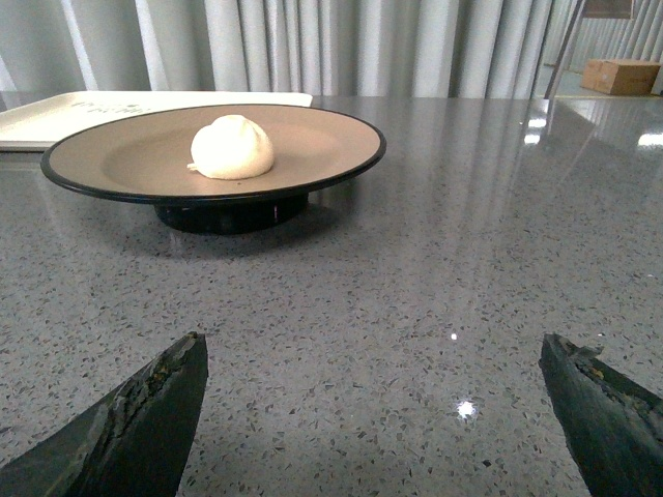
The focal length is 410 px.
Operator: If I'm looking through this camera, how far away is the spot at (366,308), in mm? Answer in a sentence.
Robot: The distance between the lens and the spot at (366,308) is 203 millimeters.
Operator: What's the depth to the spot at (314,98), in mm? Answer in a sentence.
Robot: From the lens, the spot at (314,98) is about 664 millimeters away.
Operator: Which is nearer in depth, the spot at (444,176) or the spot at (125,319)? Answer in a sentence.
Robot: Looking at the spot at (444,176) and the spot at (125,319), the camera sits closer to the spot at (125,319).
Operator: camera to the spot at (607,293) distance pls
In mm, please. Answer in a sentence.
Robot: The camera sees the spot at (607,293) at a depth of 214 millimeters.
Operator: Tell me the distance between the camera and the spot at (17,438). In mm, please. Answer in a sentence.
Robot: Seen from the camera, the spot at (17,438) lies at a depth of 141 millimeters.
